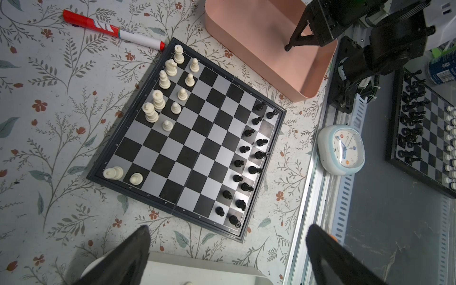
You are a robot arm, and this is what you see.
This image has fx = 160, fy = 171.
> If the picture were flipped upside down, would the clock be below the black chessman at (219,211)?
Yes.
> Should an alarm that triggers when the clock is left of the gripper in the camera view stay silent?
Yes.
> Which direction, right or left as seen in the image, should the black chessman be nudged to get it farther from the clock?
Left.
